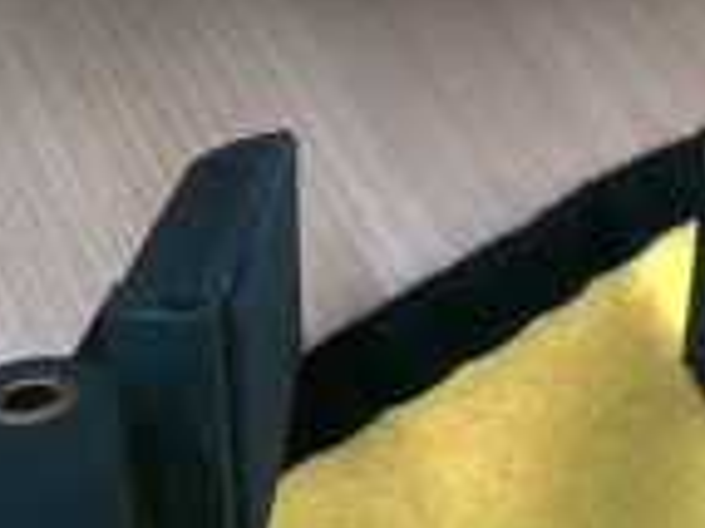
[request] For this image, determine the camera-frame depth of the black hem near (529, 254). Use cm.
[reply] about 12.0 cm
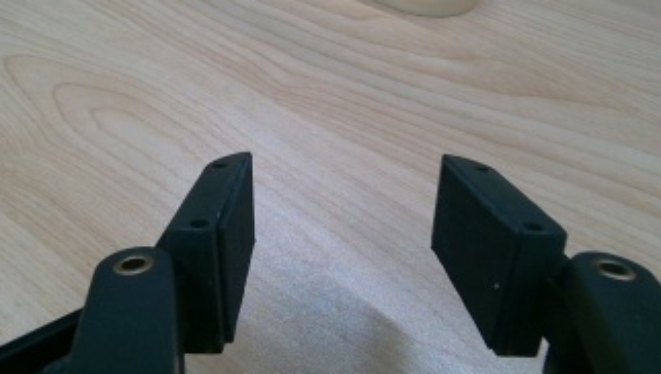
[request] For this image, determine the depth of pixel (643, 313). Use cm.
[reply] about 6.0 cm
